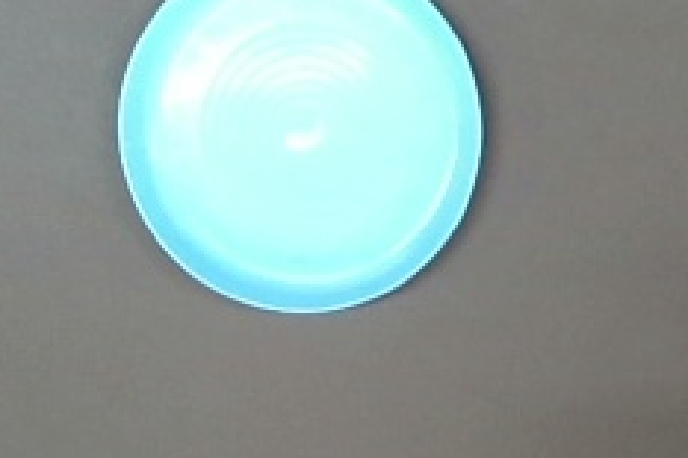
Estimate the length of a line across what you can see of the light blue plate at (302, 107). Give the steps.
Actual size ≈ 18.5 cm
Edges: (119, 128), (479, 128)
Size in pixels = 479 - 119 = 360 px
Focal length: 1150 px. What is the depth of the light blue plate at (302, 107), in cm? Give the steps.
Depth = focal length * actual size / size in pixels = 1150 * 18.5 / 360 = 59.1 cm
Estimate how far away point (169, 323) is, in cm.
61.5
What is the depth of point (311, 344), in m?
0.616
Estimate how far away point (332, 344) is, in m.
0.615
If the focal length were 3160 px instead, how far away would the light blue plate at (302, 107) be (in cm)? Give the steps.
Depth = focal length * actual size / size in pixels = 3160 * 18.5 / 360 = 162.4 cm
